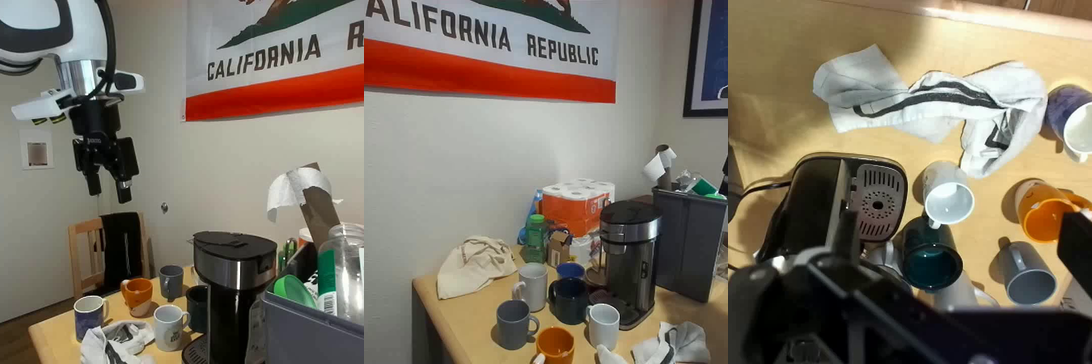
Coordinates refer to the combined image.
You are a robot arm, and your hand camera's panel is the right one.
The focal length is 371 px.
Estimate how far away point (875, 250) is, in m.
0.678
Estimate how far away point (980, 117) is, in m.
0.553
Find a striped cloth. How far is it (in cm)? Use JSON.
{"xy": [928, 103], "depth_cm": 53.3}
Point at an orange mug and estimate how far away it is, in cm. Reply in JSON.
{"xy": [1043, 217], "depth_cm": 63.1}
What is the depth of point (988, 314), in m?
0.095
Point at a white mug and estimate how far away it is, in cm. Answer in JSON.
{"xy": [948, 197], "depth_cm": 61.3}
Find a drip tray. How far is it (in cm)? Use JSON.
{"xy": [878, 199], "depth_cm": 62.5}
